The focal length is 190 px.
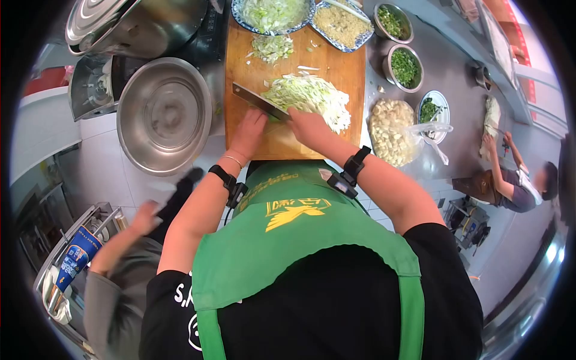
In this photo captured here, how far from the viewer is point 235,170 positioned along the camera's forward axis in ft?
1.405

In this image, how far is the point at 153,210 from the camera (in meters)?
0.587

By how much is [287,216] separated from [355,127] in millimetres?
454

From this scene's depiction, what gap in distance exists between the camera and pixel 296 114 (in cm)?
41.8

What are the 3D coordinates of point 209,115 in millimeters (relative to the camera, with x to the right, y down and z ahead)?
(-211, -167, 417)

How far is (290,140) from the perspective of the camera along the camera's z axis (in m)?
0.556

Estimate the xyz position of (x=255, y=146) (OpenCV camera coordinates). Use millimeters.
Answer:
(-92, -87, 460)

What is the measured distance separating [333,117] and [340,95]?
7.6cm

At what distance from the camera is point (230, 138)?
504 millimetres

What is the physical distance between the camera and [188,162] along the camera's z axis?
1.521 ft

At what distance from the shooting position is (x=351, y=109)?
0.537 m

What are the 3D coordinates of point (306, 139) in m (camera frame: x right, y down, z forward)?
(0.032, -0.094, 0.414)

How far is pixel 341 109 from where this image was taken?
524 millimetres

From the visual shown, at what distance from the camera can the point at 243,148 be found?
454 millimetres

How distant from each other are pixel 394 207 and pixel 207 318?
0.334 meters
